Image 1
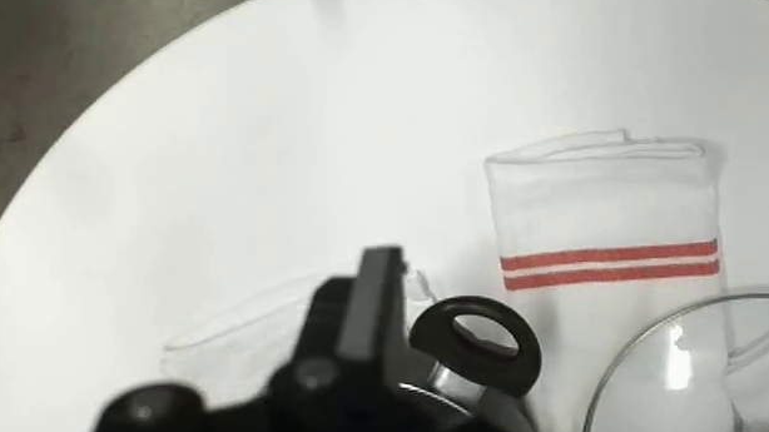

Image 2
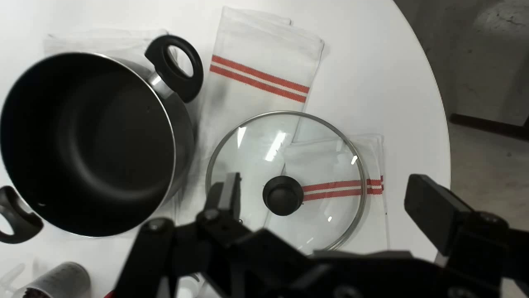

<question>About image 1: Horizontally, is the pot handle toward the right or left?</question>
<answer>Right.</answer>
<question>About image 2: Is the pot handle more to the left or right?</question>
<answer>Left.</answer>
